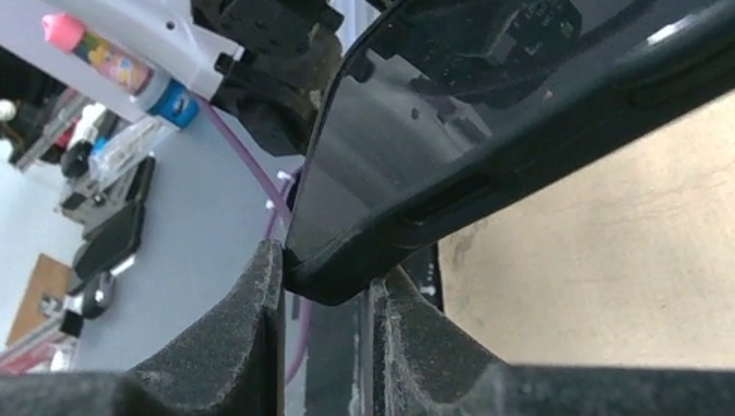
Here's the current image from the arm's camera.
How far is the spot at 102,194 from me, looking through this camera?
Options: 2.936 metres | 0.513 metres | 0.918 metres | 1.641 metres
0.918 metres
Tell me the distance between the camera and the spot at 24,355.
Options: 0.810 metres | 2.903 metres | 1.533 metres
0.810 metres
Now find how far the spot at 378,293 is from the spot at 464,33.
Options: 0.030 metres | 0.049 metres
0.049 metres
